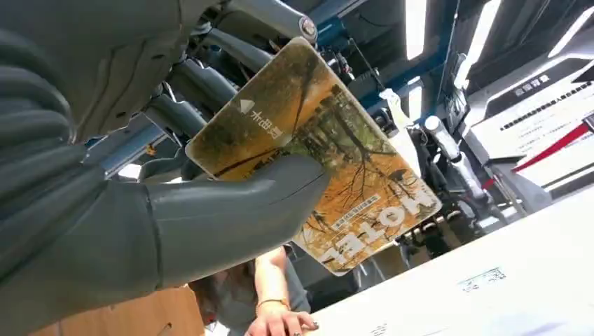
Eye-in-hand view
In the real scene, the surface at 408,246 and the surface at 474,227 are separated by 36 cm, point to point.
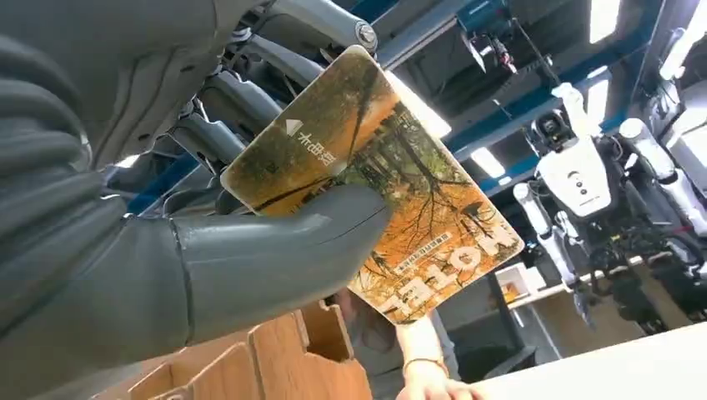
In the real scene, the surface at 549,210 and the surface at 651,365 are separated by 135 cm, point to point.
